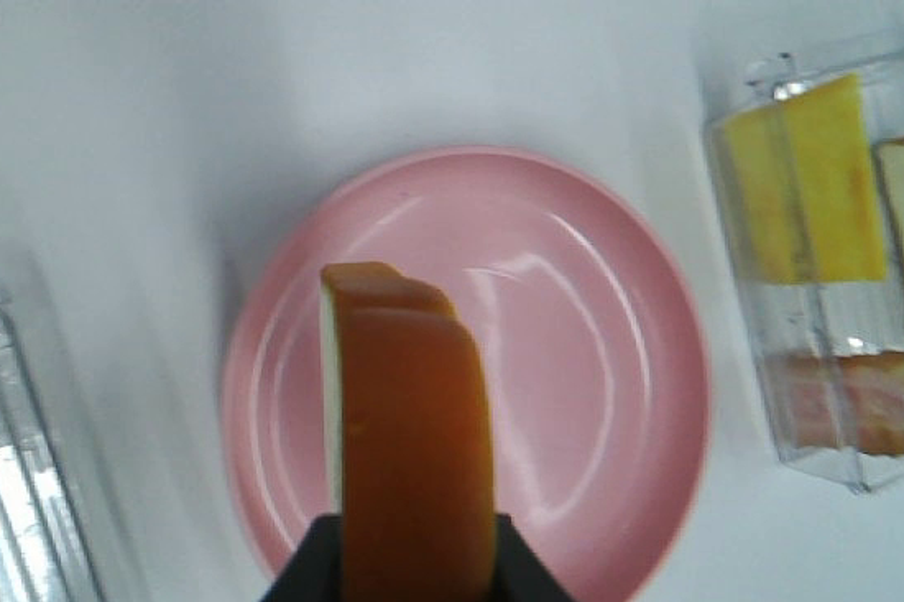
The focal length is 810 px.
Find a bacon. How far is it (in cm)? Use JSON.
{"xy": [890, 387], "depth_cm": 32.3}
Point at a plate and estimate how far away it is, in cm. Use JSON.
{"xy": [571, 300], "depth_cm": 35.6}
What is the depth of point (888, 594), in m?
0.428
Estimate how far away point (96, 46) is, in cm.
30.2
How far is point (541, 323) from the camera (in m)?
0.353
